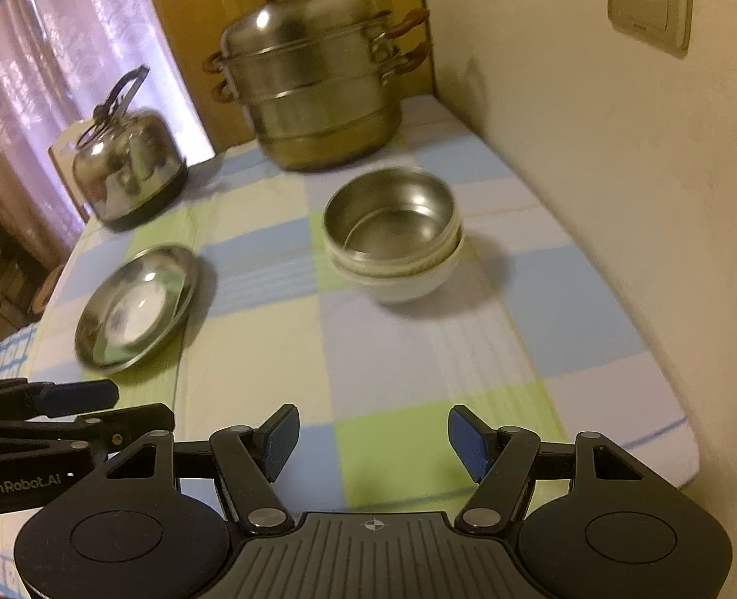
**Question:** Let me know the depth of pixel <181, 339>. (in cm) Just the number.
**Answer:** 37.7

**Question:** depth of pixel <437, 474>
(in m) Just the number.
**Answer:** 0.240

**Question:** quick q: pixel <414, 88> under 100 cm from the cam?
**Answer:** Yes

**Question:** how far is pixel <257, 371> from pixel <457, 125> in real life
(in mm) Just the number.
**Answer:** 516

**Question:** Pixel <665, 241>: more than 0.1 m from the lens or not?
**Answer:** Yes

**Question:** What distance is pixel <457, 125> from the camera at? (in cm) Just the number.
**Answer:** 57.6

